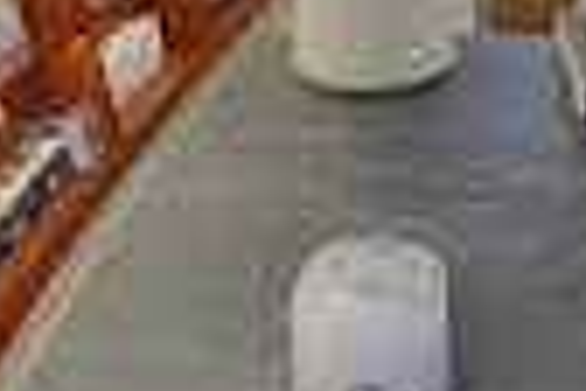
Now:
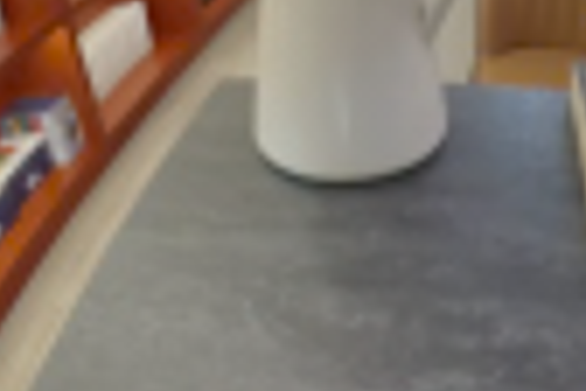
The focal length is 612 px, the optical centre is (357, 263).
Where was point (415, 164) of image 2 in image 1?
[429, 79]
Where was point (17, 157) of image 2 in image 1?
[38, 159]
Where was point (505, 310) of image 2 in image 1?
[512, 166]
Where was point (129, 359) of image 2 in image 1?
[200, 211]
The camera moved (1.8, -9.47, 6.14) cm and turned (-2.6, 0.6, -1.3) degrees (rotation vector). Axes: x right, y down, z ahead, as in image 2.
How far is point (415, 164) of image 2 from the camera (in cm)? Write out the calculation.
Same point in image 1: (429, 79)
Lens distortion: too large to triangulate
Depth by eye: about 38.2 cm
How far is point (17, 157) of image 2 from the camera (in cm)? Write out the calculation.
Same point in image 1: (38, 159)
Lens distortion: too large to triangulate
Depth by eye: about 148.9 cm
